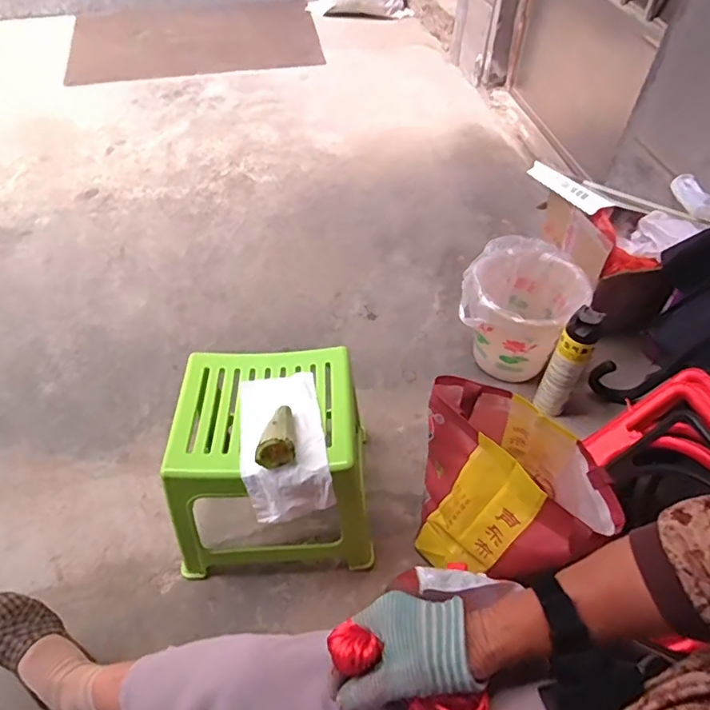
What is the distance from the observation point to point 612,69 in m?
1.40

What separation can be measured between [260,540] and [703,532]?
0.76m

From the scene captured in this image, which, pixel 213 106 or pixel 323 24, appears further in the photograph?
pixel 323 24

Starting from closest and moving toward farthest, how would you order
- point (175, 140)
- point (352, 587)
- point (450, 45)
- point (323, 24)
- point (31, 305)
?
1. point (352, 587)
2. point (31, 305)
3. point (175, 140)
4. point (450, 45)
5. point (323, 24)

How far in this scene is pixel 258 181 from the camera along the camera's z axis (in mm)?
1722

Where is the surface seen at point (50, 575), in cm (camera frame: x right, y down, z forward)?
(-55.2, 40.0, 94.7)

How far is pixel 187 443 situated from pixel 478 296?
0.62m

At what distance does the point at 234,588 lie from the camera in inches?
35.83

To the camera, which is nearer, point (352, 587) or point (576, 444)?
point (576, 444)

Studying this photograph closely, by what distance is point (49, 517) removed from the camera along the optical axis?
1.02 m

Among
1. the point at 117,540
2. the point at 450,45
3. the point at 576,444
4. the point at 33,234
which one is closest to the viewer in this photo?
the point at 576,444

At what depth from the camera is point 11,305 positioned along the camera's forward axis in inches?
55.35

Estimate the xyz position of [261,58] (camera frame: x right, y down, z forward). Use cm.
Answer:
(-42.4, -133.6, 235.4)

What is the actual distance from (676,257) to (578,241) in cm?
19.6

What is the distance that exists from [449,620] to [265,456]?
385mm

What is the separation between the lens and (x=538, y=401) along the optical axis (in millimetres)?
1124

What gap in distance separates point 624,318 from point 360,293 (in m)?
0.63

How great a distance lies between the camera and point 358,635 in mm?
401

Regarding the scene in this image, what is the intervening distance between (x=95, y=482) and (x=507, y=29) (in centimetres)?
192.8

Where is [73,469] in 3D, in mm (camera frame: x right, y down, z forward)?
(-591, 241, 1098)

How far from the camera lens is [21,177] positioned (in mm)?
1776

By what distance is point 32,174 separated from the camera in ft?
5.88
